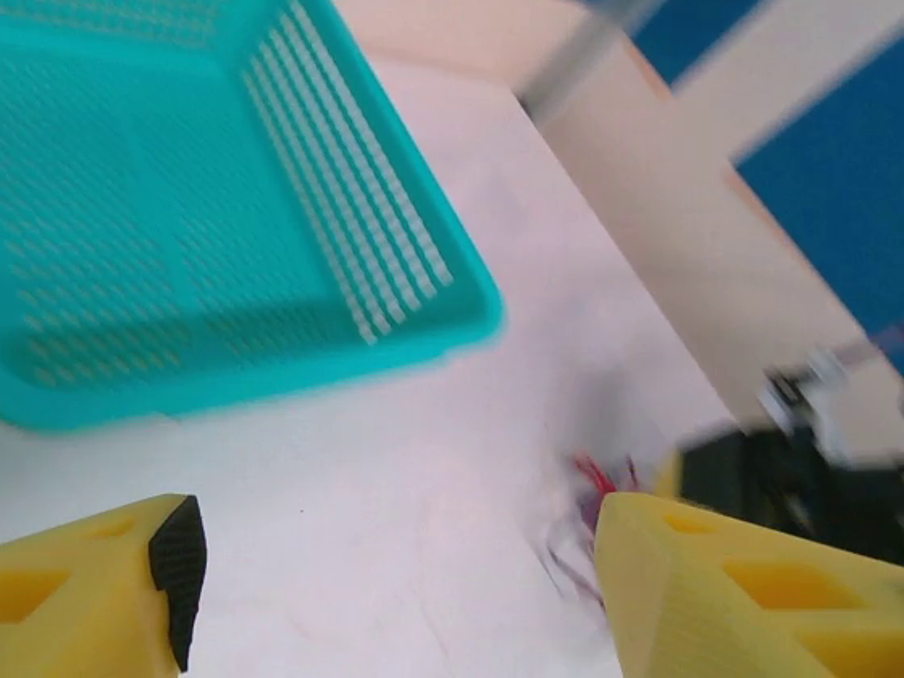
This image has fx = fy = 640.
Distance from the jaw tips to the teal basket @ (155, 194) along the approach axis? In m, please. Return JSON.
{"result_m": 0.317}
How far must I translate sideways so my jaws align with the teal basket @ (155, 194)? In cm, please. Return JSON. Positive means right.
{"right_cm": -15.1}
